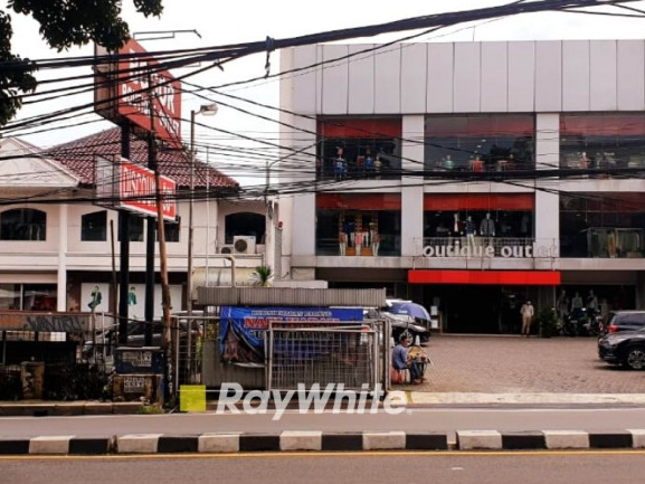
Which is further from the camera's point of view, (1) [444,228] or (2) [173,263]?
(1) [444,228]

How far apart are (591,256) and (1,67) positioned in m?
33.3

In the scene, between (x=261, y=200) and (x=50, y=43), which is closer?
(x=50, y=43)

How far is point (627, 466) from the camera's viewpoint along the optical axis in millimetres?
9507

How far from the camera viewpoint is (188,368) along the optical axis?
1586 centimetres

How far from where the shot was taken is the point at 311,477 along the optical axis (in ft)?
29.5

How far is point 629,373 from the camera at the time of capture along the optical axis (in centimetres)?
2158

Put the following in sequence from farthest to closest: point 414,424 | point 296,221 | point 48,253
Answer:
point 296,221, point 48,253, point 414,424

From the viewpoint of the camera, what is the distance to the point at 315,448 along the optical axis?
10.6m

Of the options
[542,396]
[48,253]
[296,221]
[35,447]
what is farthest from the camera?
[296,221]

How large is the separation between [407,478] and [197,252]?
82.6 ft

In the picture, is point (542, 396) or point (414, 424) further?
point (542, 396)

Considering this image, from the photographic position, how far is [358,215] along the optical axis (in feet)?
127

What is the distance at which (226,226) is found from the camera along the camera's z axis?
33.6m

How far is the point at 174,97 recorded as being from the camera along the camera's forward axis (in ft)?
67.5

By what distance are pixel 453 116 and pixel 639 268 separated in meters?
10.7

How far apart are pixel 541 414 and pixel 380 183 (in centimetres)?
2445

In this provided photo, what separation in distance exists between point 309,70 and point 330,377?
23.5 meters

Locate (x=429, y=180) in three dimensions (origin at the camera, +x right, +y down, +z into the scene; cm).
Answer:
(478, -274, 3755)

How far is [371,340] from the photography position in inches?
620

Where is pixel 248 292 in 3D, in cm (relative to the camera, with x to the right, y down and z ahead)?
(-144, 98, 1627)

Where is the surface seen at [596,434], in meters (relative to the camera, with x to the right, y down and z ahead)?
(3.50, 2.46, 10.82)

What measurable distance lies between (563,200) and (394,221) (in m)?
7.64
